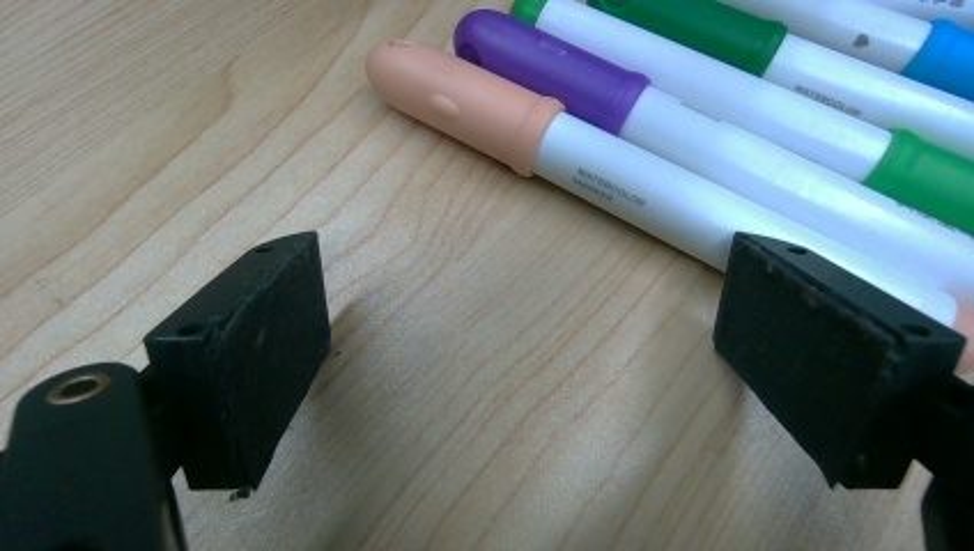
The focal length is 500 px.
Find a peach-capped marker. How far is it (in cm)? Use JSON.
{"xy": [460, 97], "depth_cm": 10.8}
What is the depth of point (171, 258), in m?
0.108
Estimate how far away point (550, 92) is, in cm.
11.2
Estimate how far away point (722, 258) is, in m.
0.098
